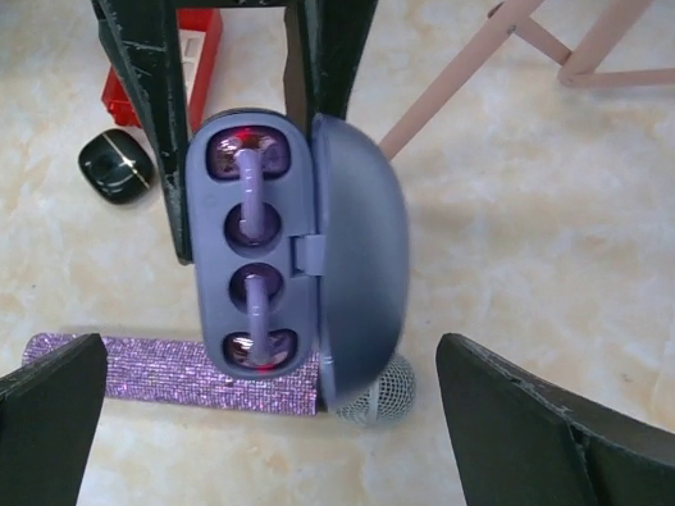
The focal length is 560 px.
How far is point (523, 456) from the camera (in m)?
0.097
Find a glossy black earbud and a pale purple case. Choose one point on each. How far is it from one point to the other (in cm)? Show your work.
Glossy black earbud: pixel (114, 159), depth ≈ 38.3 cm
Pale purple case: pixel (336, 251), depth ≈ 10.6 cm
Offset across the image ≈ 14.8 cm
Depth offset = 38.3 - 10.6 = 27.7 cm
Straight-line distance = √(offset across the image² + depth offset²) = √(14.8² + 27.7²) = 31.4 cm
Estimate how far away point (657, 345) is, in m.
0.359
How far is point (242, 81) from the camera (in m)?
0.420
